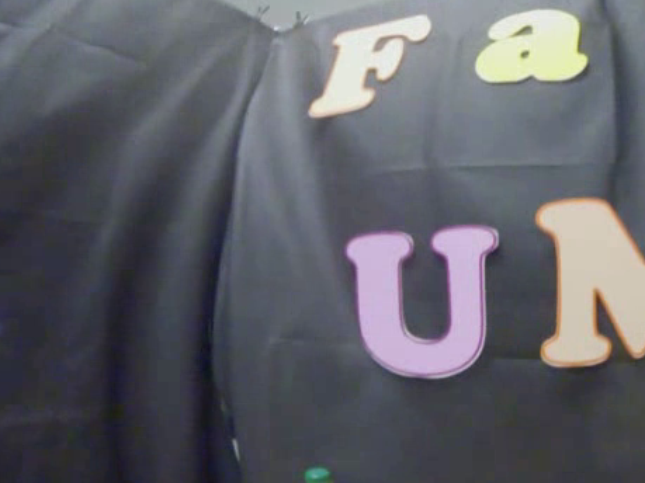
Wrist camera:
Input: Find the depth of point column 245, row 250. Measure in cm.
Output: Roughly 110 cm
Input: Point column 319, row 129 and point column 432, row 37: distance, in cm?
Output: Roughly 38 cm
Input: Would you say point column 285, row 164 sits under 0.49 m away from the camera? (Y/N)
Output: N
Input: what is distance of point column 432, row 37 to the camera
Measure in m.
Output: Roughly 1.07 m
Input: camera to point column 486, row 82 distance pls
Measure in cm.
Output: Roughly 94 cm
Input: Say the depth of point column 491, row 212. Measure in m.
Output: Roughly 0.84 m
